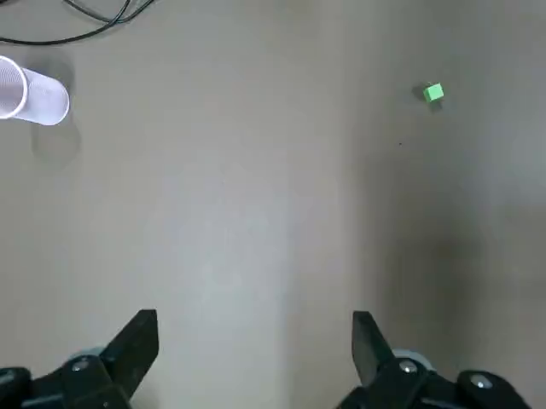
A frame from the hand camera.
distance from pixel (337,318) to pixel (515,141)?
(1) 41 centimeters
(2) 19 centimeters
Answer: (1)
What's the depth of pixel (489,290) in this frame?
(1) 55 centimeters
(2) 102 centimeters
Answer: (1)
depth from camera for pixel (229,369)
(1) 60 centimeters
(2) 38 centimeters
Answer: (1)
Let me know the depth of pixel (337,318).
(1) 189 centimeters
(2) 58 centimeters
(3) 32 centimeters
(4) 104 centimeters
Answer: (2)
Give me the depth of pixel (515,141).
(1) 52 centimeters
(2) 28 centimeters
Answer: (1)
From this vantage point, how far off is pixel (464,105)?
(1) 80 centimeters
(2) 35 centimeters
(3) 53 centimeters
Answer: (3)
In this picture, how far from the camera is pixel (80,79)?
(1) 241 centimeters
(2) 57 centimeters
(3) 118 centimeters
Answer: (2)
